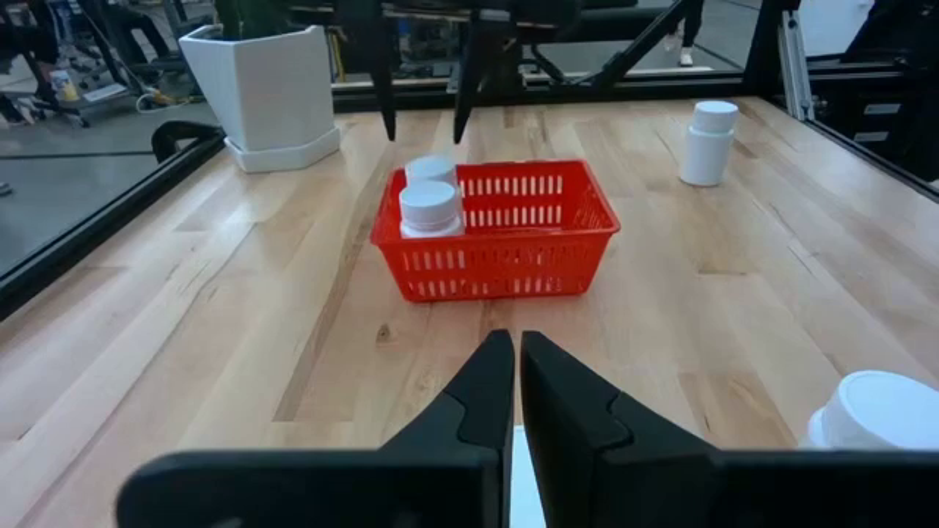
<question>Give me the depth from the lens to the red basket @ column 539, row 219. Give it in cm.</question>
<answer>39 centimeters.</answer>
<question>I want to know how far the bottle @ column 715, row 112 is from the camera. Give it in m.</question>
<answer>0.42 meters.</answer>
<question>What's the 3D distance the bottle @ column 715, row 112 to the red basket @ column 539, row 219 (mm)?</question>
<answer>192 millimeters.</answer>
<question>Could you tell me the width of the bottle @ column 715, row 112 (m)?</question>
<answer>0.04 meters.</answer>
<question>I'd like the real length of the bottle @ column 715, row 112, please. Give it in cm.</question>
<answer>8 centimeters.</answer>
